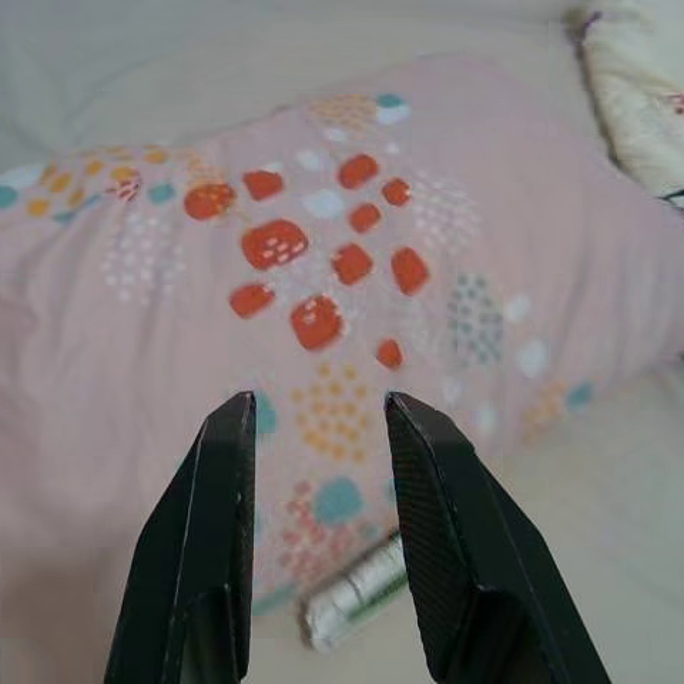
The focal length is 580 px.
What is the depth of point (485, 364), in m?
0.391
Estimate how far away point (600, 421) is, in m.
0.484
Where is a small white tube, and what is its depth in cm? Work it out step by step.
Location: (356, 587)
Opposite edges: (343, 574), (371, 612)
Span in the image = √((371 − 343)² + (612 − 574)²) = 47 px
Physical span ≈ 3.1 cm
Distance from the camera = focal length × physical span ÷ span in the image = 580 × 3.1 ÷ 47 = 38.3 cm
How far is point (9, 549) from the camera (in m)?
0.303
